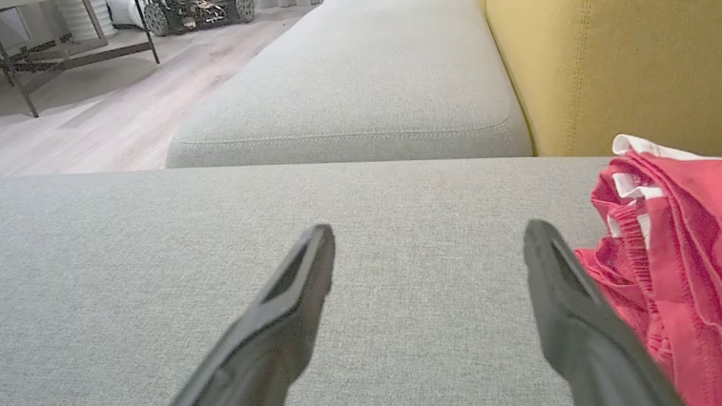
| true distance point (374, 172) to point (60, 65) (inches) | 92.2 |
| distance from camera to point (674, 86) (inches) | 20.1 |
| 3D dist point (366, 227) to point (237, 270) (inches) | 4.1 |
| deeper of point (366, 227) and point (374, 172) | point (374, 172) |
